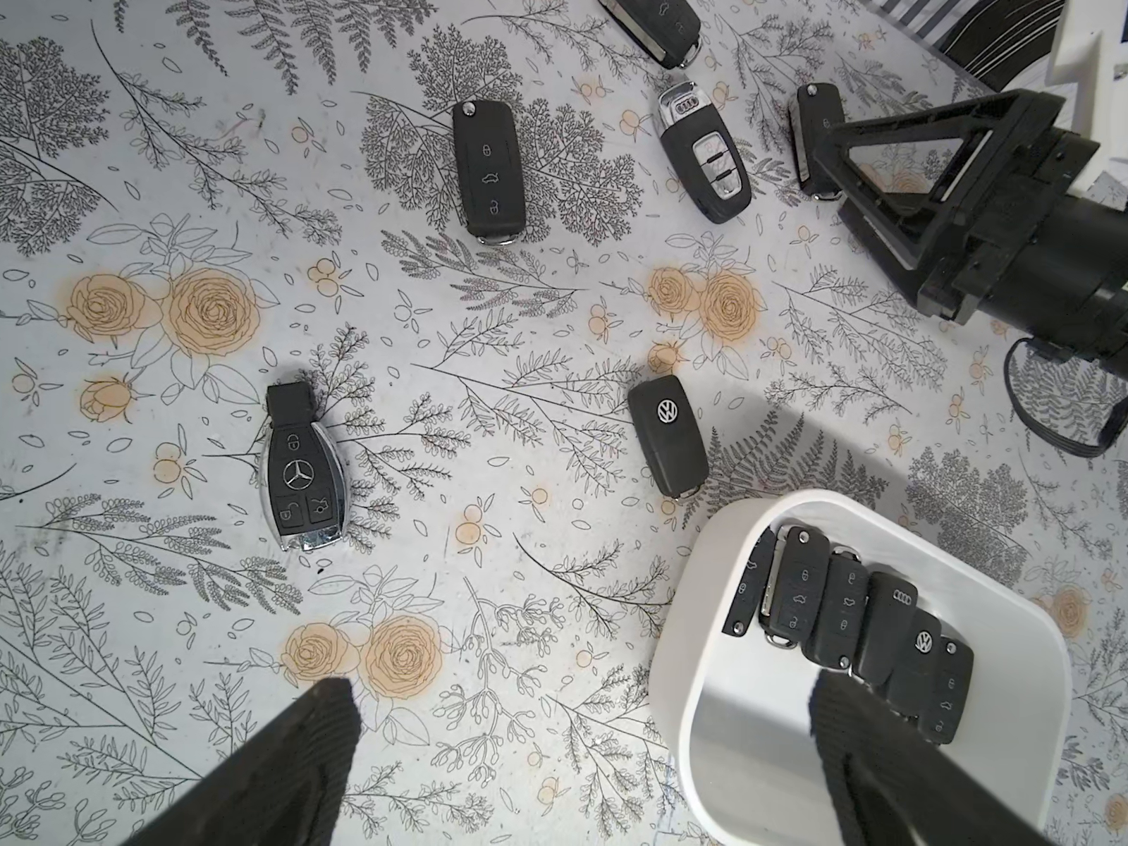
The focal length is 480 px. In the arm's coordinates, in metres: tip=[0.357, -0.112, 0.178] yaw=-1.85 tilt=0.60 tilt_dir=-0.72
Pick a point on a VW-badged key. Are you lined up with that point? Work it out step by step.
VW-badged key: pixel (667, 436)
Spot straight below the gripper: (487, 547)
Error right in the picture: about 0.098 m
Error up in the picture: about 0.056 m
Picture right, in the arm's axes = (cos(yaw), sin(yaw)) = (cos(-1.85), sin(-1.85)) = (-0.276, -0.961)
Picture up, in the arm's axes = (-sin(yaw), cos(yaw)) = (0.961, -0.276)
Move = error right * picture right + error up * picture up = 0.098 * (-0.276, -0.961) + 0.056 * (0.961, -0.276) = (0.027, -0.110) m
New position = tip + move = (0.357, -0.112) + (0.027, -0.110) = (0.384, -0.222) m
Length of the move = sqrt(0.027^2 + (-0.110)^2) = 0.113 m
Lined up (within 0.02 m)? 0.113 >= 0.02, so no
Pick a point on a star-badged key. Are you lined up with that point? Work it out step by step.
Star-badged key: pixel (300, 470)
Spot straight below the gripper: (487, 547)
Error right in the picture: about -0.088 m
Error up in the picture: about 0.039 m
Picture right, in the arm's axes = (cos(yaw), sin(yaw)) = (cos(-1.85), sin(-1.85)) = (-0.276, -0.961)
Picture up, in the arm's axes = (-sin(yaw), cos(yaw)) = (0.961, -0.276)
Move = error right * picture right + error up * picture up = -0.088 * (-0.276, -0.961) + 0.039 * (0.961, -0.276) = (0.062, 0.074) m
New position = tip + move = (0.357, -0.112) + (0.062, 0.074) = (0.419, -0.038) m
Length of the move = sqrt(0.062^2 + 0.074^2) = 0.097 m
Lined up (within 0.02 m)? 0.097 >= 0.02, so no
